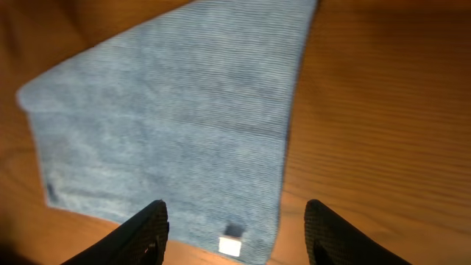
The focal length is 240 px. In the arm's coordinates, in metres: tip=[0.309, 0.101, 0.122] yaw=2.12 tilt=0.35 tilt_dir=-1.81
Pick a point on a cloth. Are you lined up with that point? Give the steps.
Cloth: pixel (159, 110)
Going straight down, the gripper lands at: (269, 143)
Gap right in the picture ≈ -0.113 m
Gap up in the picture ≈ 0.027 m
Picture right, in the arm's axes = (cos(yaw), sin(yaw)) = (cos(2.12), sin(2.12)) = (-0.522, 0.853)
Picture up, in the arm's axes = (-sin(yaw), cos(yaw)) = (-0.853, -0.522)
Move = gap right × picture right + gap up × picture up = -0.113 × (-0.522, 0.853) + 0.027 × (-0.853, -0.522) = (0.036, -0.110) m
Goal = tip + move = (0.309, 0.101) + (0.036, -0.110) = (0.345, -0.009) m
Length of the move = √(0.036² + (-0.110)²) = 0.116 m
Lined up (within 0.02 m)? 0.116 ≥ 0.02, so no
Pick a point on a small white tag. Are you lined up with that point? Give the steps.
Small white tag: pixel (229, 244)
Going straight down, the gripper lands at: (269, 143)
Gap right in the picture ≈ -0.039 m
Gap up in the picture ≈ -0.115 m
Picture right, in the arm's axes = (cos(yaw), sin(yaw)) = (cos(2.12), sin(2.12)) = (-0.522, 0.853)
Picture up, in the arm's axes = (-sin(yaw), cos(yaw)) = (-0.853, -0.522)
Move = gap right × picture right + gap up × picture up = -0.039 × (-0.522, 0.853) + (-0.115) × (-0.853, -0.522) = (0.118, 0.027) m
Goal = tip + move = (0.309, 0.101) + (0.118, 0.027) = (0.427, 0.128) m
Length of the move = √(0.118² + 0.027²) = 0.121 m
Lined up (within 0.02 m)? 0.121 ≥ 0.02, so no
